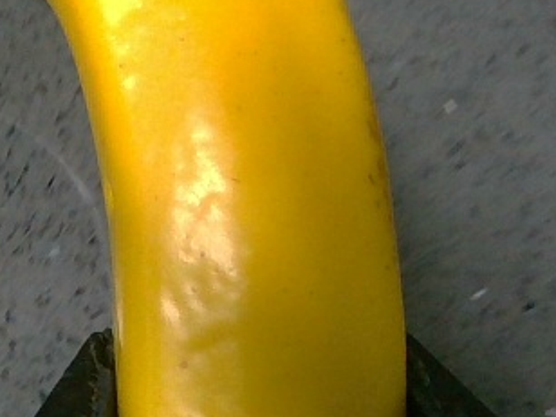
does point (24, 246) sit further than 0.06 m away from the lens
Write 1 for yes and 0 for no. 1
does point (176, 2) sit further than 0.2 m away from the lens
Write 1 for yes and 0 for no. 0
does point (33, 165) sit further than 0.1 m away from the lens
Write 1 for yes and 0 for no. 1
does point (540, 134) sit further than 0.13 m away from the lens
Write 1 for yes and 0 for no. 1
